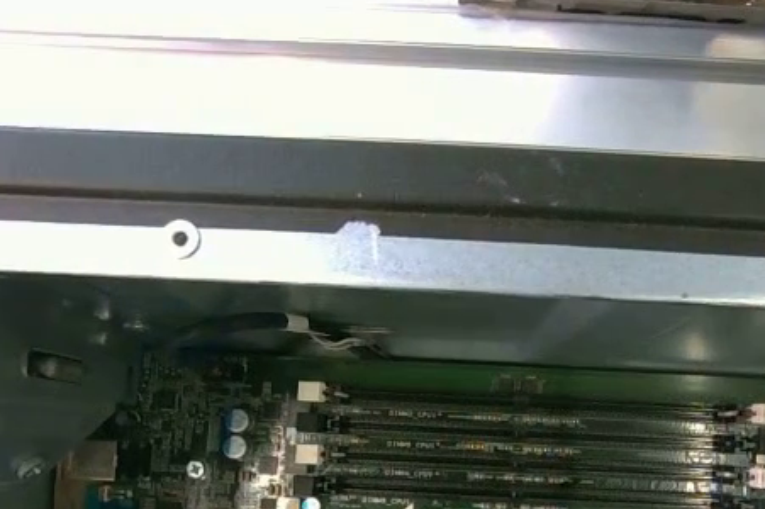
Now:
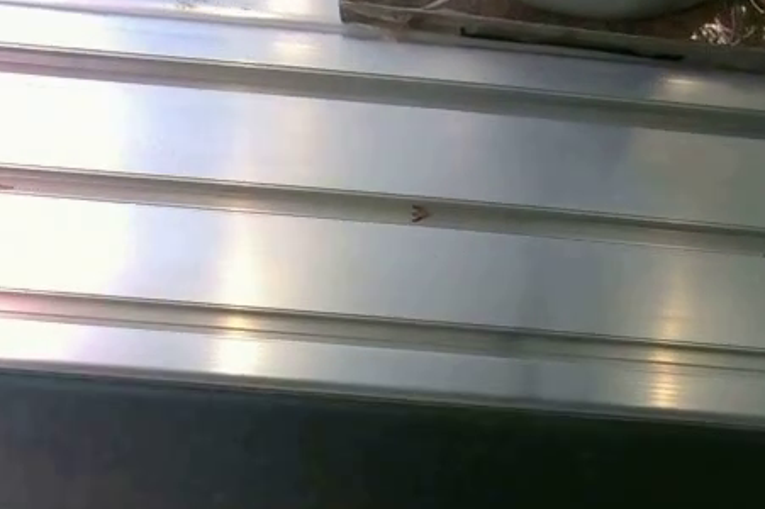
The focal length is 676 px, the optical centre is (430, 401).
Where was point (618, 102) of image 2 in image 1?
[690, 61]
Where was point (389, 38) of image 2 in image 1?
[499, 16]
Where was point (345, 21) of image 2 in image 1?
[462, 3]
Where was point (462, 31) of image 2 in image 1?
[558, 7]
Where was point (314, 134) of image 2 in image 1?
[440, 98]
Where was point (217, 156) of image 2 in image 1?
[362, 118]
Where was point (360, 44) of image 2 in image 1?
[474, 22]
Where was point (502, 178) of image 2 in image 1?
[595, 128]
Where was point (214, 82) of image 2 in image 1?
[355, 58]
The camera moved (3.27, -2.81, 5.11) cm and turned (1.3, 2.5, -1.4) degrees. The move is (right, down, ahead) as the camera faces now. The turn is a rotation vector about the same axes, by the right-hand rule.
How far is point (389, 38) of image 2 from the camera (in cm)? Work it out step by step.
In image 1: (499, 16)
Lens distortion: small
Without the rotation = (499, 16) rotated by (-1.3, -2.5, 1.4) degrees = (478, 39)
Shift in x = 478 - 389 = 89 px
Pixels from centre = 478 - 430 = 48 px
Depth = (focal length × move right - pixels from centre × move ahead) / shift = (676 × 3.27 - 48 × 5.11) / 89 = (2210.52 - 245.28) / 89 = 1965.24 / 89 = 22.1 cm
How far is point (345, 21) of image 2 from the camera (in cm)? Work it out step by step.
In image 1: (462, 3)
Lens distortion: small
Without the rotation = (462, 3) rotated by (-1.3, -2.5, 1.4) degrees = (442, 24)
Shift in x = 442 - 345 = 97 px
Pixels from centre = 442 - 430 = 12 px
Depth = (focal length × move right - pixels from centre × move ahead) / shift = (676 × 3.27 - 12 × 5.11) / 97 = (2210.52 - 61.32) / 97 = 2149.2 / 97 = 22.2 cm
